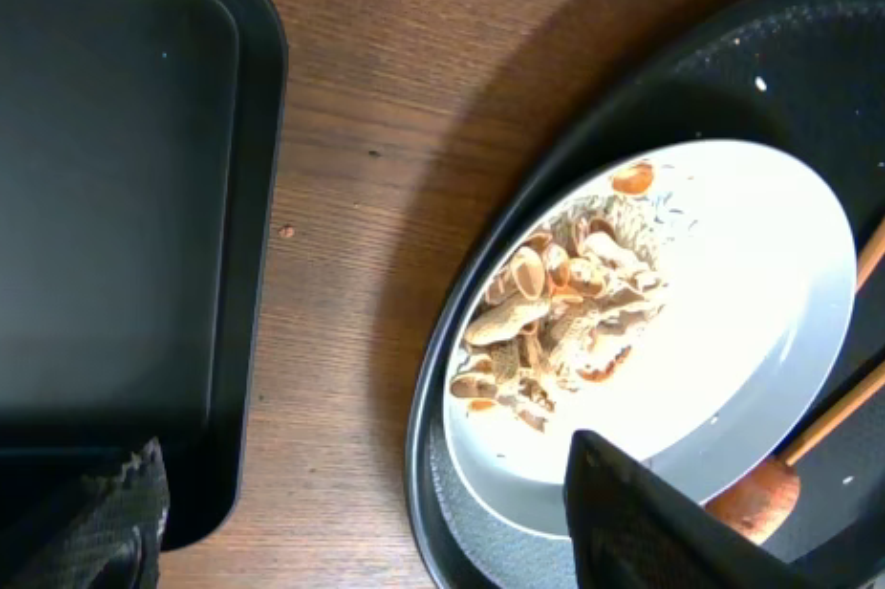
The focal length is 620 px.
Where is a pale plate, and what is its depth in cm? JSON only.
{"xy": [710, 391], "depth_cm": 29.2}
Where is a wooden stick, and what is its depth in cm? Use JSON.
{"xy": [796, 454], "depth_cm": 32.2}
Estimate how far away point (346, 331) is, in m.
0.241
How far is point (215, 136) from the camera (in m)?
0.200
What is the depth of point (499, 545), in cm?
30.2
